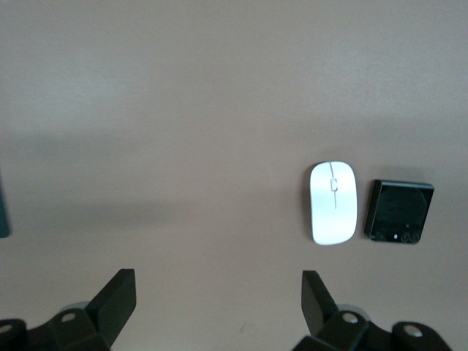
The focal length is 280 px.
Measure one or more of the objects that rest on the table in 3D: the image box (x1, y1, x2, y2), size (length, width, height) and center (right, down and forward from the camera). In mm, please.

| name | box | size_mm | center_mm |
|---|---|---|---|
| white computer mouse | [310, 162, 357, 245] | [109, 57, 23] | [125, 36, 365] |

